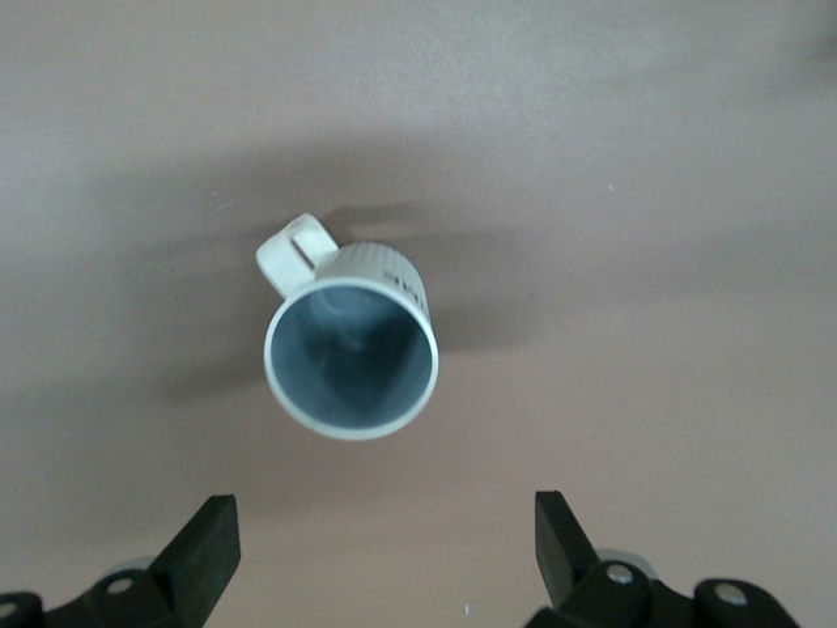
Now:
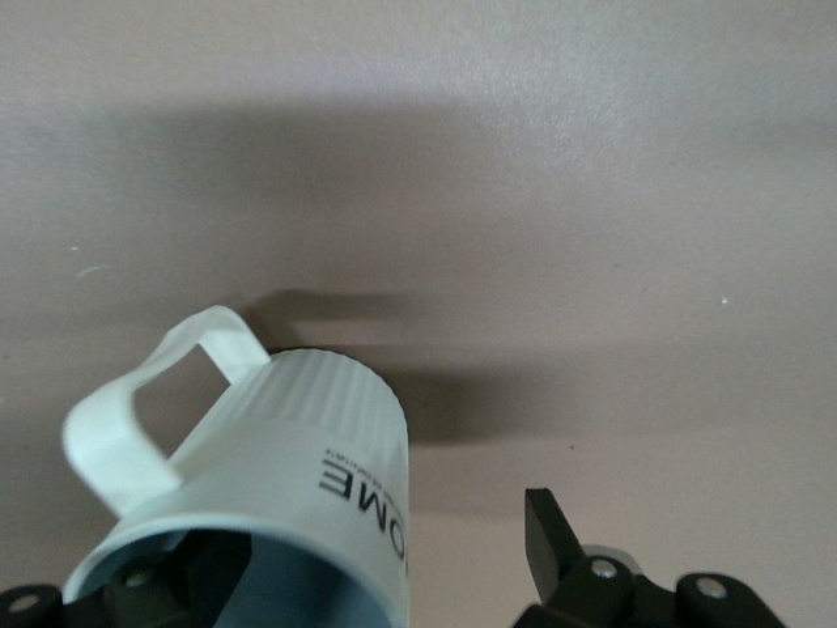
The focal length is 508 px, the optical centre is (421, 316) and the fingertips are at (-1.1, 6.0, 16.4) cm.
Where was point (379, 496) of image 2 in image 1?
[414, 291]
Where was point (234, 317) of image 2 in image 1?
[315, 222]
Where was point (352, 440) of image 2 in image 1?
[395, 269]
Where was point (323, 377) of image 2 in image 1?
[372, 251]
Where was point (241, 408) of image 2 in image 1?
[332, 261]
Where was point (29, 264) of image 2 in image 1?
[189, 206]
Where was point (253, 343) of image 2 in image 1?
[327, 238]
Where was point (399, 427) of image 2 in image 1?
[420, 281]
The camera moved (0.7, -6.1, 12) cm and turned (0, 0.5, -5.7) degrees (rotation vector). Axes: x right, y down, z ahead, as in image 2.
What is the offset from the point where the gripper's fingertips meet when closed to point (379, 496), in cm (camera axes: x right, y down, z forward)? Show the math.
Match in image 1: (414, 291)
Lens distortion: small
Corrected for the turn = (414, 291) rotated by (0, -0.5, 5.7) degrees = (412, 290)
Shift in y = 290 − 496 = -206 px
Pixels from centre = 290 − 316 = -26 px
Depth = (focal length × move down − pixels from centre × move ahead) ÷ shift = (508 × (-6.1) − (-26) × 12) ÷ (-206) = (-3098.8 − (-312)) ÷ (-206) = -2786.8 ÷ (-206) = 13.5 cm
Right of the camera = (x − centre x) × depth ÷ focal length = (379 − 421) × 13.5 ÷ 508 = -1.1 cm
Down from the camera = (y − centre y) × depth ÷ focal length = (496 − 316) × 13.5 ÷ 508 = 4.8 cm
From the fingertips = (right, down, depth) − fingertips = (-1.1, 4.8, 13.5) − (-1.1, 6.0, 16.4) = (0.0, -1.2, -2.9) cm
Between the fingers? maybe
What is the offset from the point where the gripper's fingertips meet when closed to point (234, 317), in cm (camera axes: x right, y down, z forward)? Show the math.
Match in image 1: (315, 222)
Lens distortion: small
Corrected for the turn = (315, 222) rotated by (0, -0.5, 5.7) degrees = (320, 212)
Shift in y = 212 − 317 = -105 px
Pixels from centre = 212 − 316 = -104 px
Depth = (focal length × move down − pixels from centre × move ahead) ÷ shift = (508 × (-6.1) − (-104) × 12) ÷ (-105) = (-3098.8 − (-1248)) ÷ (-105) = -1850.8 ÷ (-105) = 17.6 cm
Right of the camera = (x − centre x) × depth ÷ focal length = (234 − 421) × 17.6 ÷ 508 = -6.5 cm
Down from the camera = (y − centre y) × depth ÷ focal length = (317 − 316) × 17.6 ÷ 508 = 0.0 cm
From the fingertips = (right, down, depth) − fingertips = (-6.5, 0.0, 17.6) − (-1.1, 6.0, 16.4) = (-5.4, -6.0, 1.2) cm
Between the fingers? no
